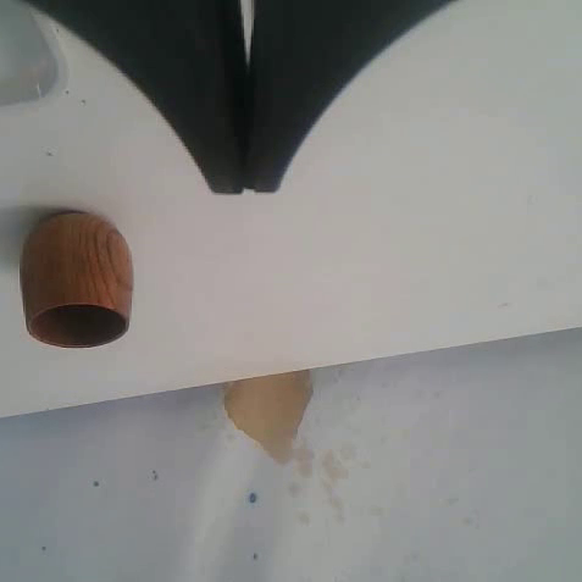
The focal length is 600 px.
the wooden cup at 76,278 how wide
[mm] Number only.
72
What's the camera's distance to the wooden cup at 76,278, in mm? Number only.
378
